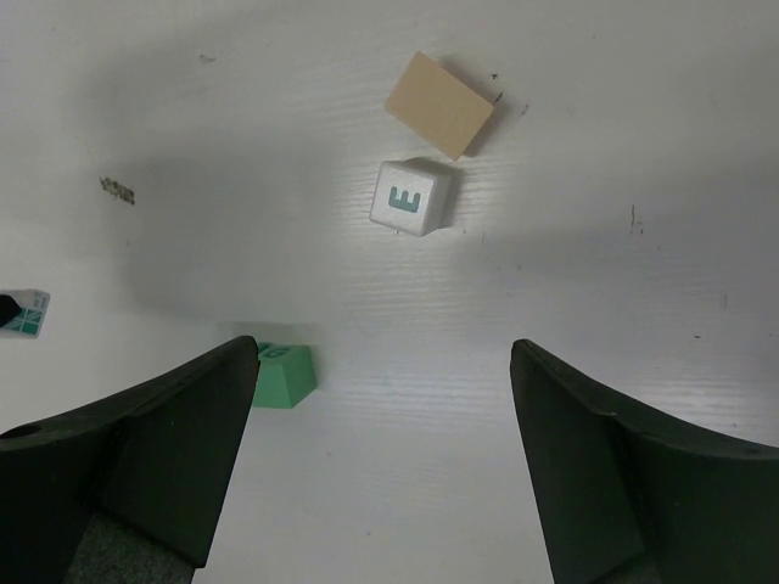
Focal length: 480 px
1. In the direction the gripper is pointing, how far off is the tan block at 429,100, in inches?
About 4.9 in.
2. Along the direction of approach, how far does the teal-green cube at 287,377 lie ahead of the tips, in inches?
About 2.3 in.
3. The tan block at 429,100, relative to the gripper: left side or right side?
Right.
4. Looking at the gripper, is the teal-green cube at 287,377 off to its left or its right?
Left.
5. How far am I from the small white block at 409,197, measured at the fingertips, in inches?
About 3.9 in.
